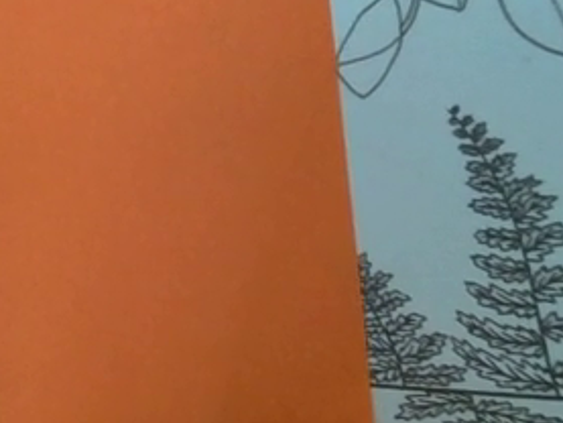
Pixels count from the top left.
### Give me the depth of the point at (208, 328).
The point at (208, 328) lies at roughly 9.0cm from the camera.

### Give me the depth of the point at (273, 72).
The point at (273, 72) lies at roughly 8.0cm from the camera.

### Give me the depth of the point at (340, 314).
The point at (340, 314) lies at roughly 8.6cm from the camera.

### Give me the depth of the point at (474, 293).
The point at (474, 293) lies at roughly 8.0cm from the camera.

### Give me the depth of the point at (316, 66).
The point at (316, 66) lies at roughly 8.0cm from the camera.

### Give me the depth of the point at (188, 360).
The point at (188, 360) lies at roughly 9.2cm from the camera.

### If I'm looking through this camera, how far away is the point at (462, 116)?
The distance between the lens and the point at (462, 116) is 7.6cm.

